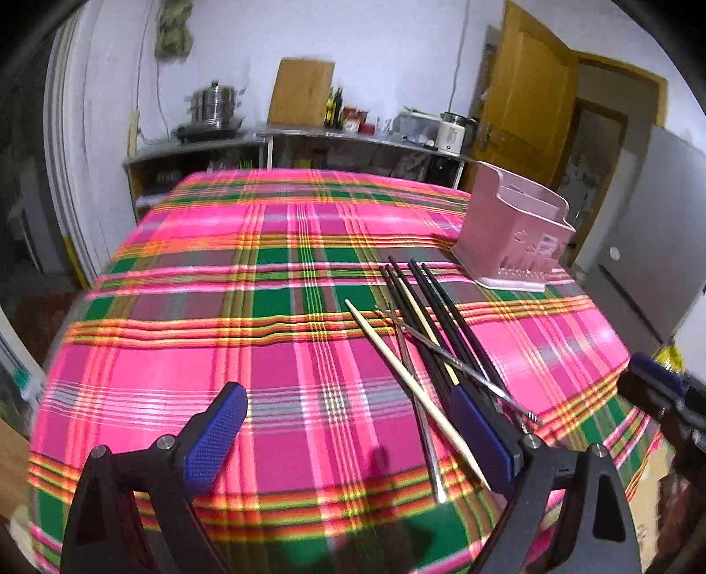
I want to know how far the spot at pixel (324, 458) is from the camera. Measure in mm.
149 mm

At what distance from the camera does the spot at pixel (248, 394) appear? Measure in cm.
17.3 cm

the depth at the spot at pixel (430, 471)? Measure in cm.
14.9 cm

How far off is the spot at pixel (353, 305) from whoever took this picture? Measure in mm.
254 mm

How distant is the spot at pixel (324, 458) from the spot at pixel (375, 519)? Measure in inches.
2.0 in

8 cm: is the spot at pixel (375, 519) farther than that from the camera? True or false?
true

